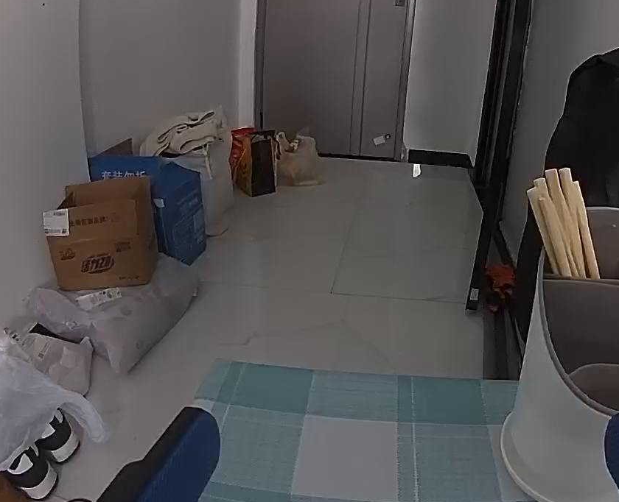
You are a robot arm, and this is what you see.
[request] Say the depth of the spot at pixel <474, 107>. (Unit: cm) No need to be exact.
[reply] 225 cm
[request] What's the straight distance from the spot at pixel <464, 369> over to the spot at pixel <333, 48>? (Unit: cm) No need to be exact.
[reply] 193 cm
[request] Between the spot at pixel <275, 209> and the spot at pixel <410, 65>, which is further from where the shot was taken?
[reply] the spot at pixel <410, 65>
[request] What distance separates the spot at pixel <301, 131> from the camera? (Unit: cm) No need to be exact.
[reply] 255 cm
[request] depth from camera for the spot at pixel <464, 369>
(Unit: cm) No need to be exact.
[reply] 95 cm
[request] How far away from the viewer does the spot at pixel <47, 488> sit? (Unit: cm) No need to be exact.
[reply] 65 cm
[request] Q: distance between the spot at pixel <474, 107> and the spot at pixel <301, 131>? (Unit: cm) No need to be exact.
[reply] 97 cm
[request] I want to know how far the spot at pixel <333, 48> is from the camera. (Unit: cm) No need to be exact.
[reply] 230 cm
